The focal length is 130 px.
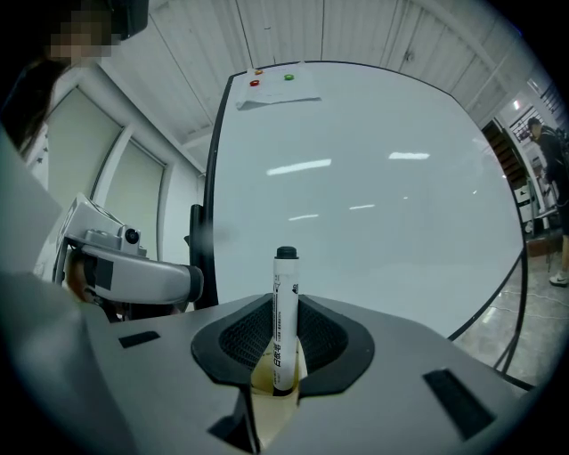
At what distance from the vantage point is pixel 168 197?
1298mm

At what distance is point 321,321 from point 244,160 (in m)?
0.24

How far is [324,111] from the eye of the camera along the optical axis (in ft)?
0.70

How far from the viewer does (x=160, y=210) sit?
1268mm

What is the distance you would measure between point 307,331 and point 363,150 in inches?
10.28

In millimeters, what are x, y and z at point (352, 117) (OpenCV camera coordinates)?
(133, -216, 204)

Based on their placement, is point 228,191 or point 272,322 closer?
point 272,322

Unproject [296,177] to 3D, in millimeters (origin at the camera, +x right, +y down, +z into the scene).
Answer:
(19, -76, 198)

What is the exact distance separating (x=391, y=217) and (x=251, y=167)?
0.768 feet

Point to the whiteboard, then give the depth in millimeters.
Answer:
(355, 176), 186 millimeters

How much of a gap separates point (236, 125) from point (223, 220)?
0.661 ft

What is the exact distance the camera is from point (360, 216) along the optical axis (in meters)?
0.18

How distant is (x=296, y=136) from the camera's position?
208 millimetres

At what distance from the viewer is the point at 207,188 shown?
19.9cm

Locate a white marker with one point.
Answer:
(285,311)

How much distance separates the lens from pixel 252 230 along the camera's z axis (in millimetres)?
194

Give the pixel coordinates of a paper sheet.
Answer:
(275, 96)

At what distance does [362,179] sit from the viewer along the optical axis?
0.18 meters

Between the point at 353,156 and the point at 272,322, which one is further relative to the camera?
the point at 353,156

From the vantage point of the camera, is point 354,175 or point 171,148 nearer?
point 354,175
